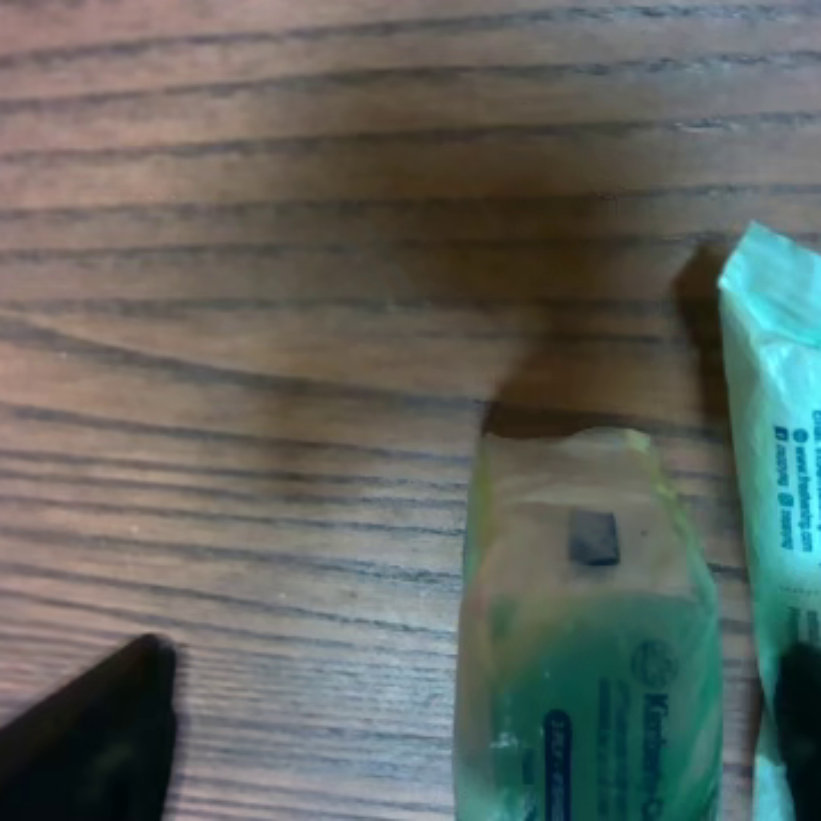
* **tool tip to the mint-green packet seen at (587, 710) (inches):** 1.2
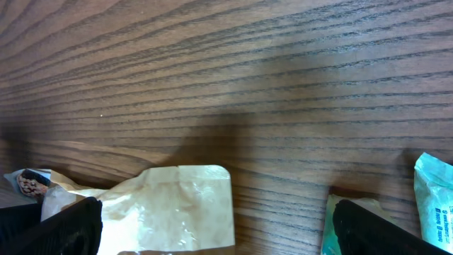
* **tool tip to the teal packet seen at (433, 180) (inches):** 3.7
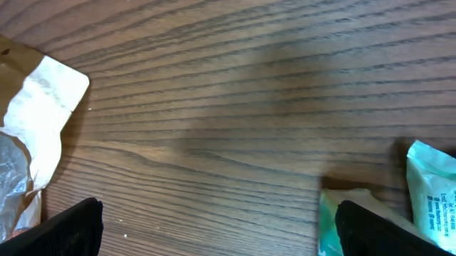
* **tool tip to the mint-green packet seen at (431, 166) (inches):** 3.5
